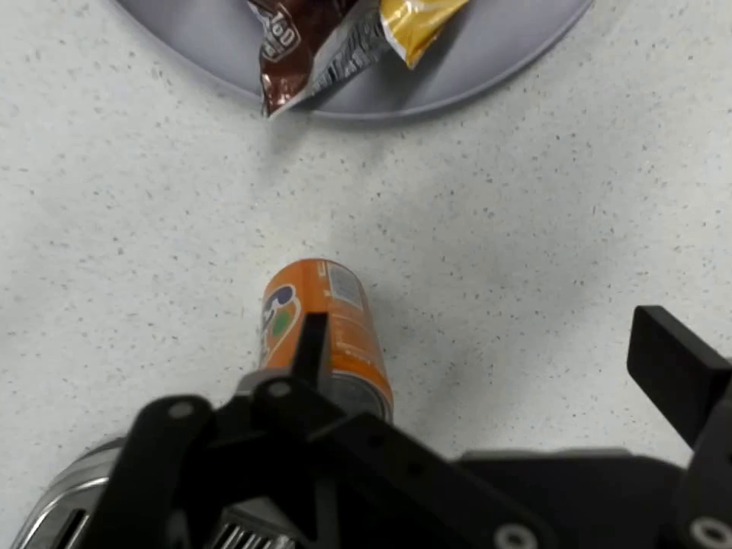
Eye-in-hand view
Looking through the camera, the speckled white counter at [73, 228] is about 28 cm away.
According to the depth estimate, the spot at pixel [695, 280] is 34 cm from the camera.
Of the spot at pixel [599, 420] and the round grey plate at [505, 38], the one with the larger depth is the spot at pixel [599, 420].
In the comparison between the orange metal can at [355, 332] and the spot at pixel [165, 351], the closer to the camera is the orange metal can at [355, 332].
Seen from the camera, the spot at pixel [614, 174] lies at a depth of 30 cm.
